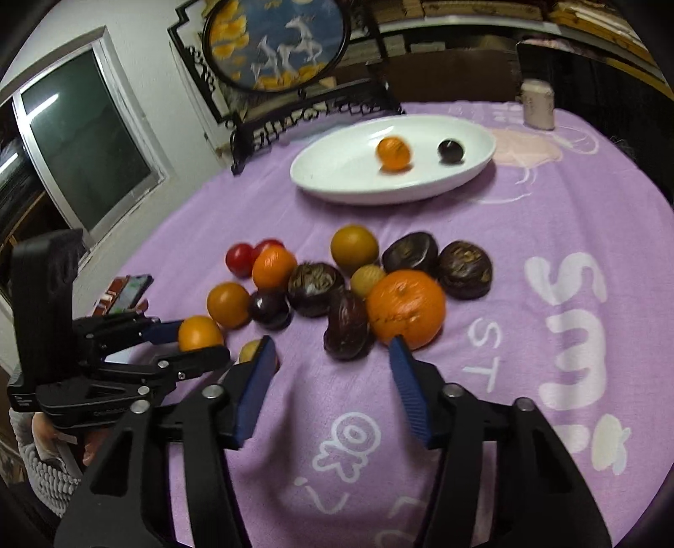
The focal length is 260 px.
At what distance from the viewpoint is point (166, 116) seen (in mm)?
959

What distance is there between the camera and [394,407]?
120mm

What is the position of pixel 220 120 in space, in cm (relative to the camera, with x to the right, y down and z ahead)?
(-25.5, -35.1, 47.0)

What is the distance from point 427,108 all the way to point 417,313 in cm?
54.5

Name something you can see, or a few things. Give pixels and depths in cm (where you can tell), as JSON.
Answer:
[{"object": "large mandarin", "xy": [406, 308], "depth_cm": 12.5}, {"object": "black framed round screen", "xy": [277, 42]}]

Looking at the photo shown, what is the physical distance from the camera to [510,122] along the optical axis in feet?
1.084

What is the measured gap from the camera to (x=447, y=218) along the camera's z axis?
207mm

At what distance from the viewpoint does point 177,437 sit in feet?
0.199

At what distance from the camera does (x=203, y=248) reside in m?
0.311

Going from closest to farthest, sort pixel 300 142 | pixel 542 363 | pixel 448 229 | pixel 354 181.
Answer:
pixel 542 363 → pixel 448 229 → pixel 354 181 → pixel 300 142

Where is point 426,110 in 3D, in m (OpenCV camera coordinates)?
(0.202, -0.360, 0.458)

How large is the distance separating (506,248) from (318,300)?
5.74 inches

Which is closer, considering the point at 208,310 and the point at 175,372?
the point at 175,372

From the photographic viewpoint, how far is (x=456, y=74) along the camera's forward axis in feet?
2.425

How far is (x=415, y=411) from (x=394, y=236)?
0.512 ft

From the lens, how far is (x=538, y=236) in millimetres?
159

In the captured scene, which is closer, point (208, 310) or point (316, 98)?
point (208, 310)

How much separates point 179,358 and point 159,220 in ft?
4.286
